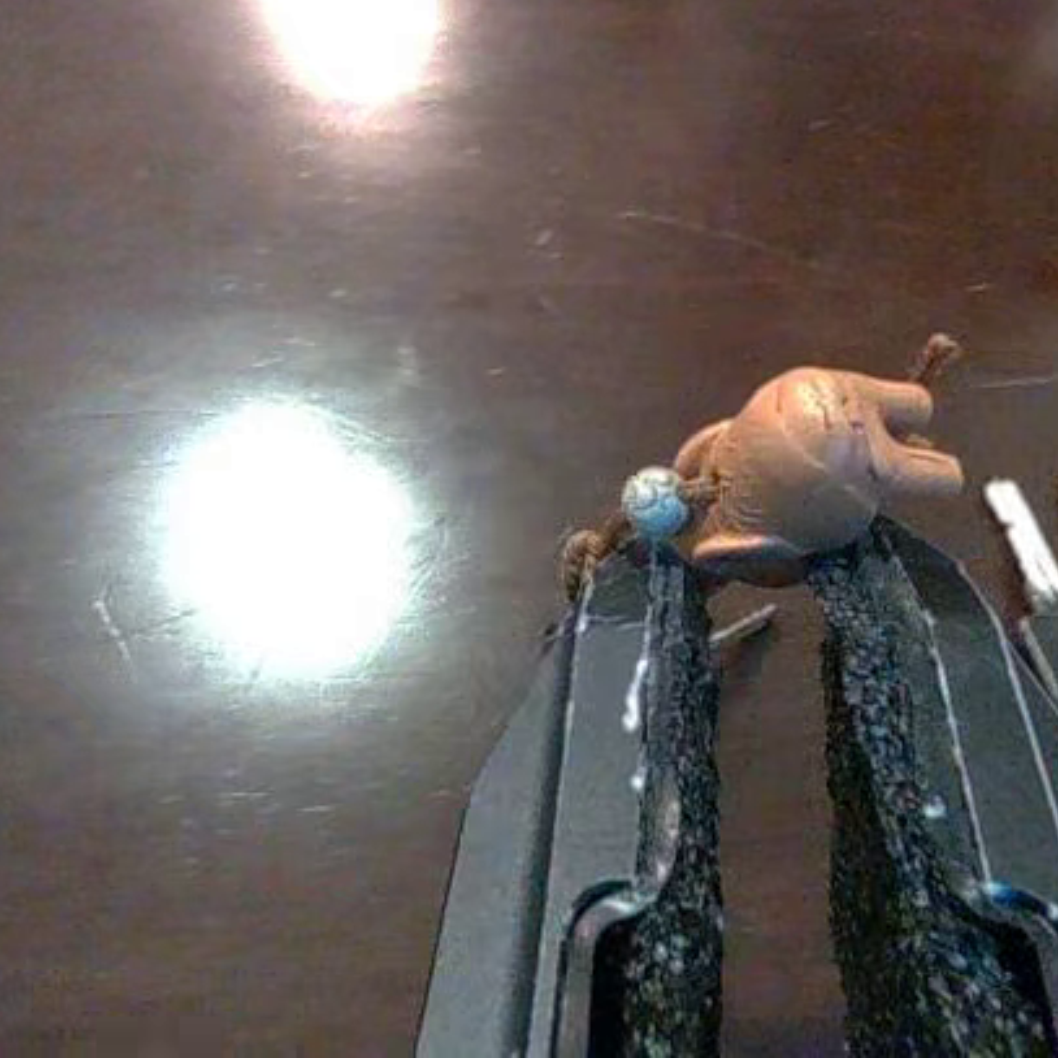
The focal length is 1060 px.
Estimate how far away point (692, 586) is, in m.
0.094
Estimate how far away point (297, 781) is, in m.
0.162
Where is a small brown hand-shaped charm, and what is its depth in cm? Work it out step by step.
Location: (825, 448)
Endpoints: (692, 530), (929, 399)
Size in pixels = √((929 - 692)² + (530 - 399)²) = 271 px
Actual size ≈ 2.4 cm
Distance from the camera = focal length · actual size / size in pixels = 1060 · 2.4 / 271 = 9.4 cm
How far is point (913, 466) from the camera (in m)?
0.090
